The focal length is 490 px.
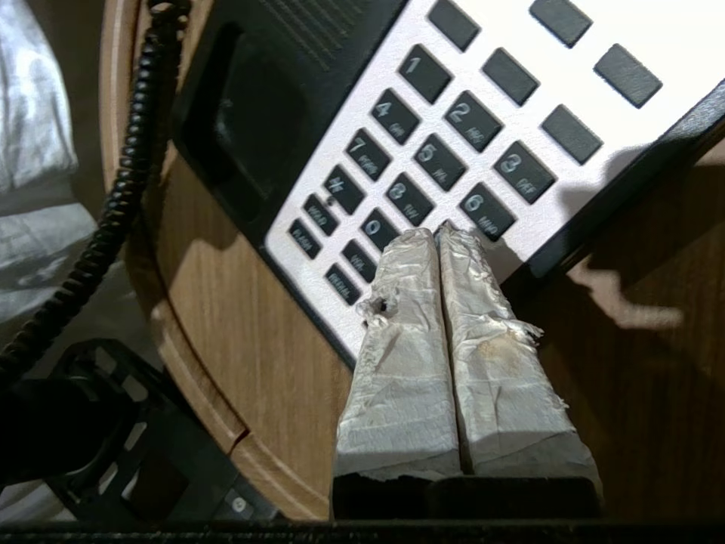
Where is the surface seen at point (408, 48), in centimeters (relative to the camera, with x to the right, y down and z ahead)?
(1.4, -6.7, 14.6)

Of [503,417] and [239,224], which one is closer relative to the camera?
[503,417]

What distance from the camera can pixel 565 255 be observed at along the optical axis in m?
0.132

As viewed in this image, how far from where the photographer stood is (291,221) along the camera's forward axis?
0.627ft

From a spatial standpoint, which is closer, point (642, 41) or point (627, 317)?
point (642, 41)

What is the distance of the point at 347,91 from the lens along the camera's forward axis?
0.162m

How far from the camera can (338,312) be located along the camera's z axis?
186 millimetres

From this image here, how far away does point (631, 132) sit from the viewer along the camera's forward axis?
0.377 ft

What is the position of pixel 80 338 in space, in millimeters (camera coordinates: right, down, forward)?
(-290, 69, 520)

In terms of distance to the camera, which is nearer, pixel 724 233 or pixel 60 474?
pixel 724 233

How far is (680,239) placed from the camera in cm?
15.2

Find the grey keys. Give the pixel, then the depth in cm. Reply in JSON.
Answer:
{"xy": [437, 159], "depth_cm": 14.8}

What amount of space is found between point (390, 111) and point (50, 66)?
0.323 metres

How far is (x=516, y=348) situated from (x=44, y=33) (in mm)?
395

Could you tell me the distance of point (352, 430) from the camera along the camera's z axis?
74 mm

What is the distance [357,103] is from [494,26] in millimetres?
50

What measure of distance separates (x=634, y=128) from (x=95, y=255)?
0.271m

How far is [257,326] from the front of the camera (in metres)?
0.244
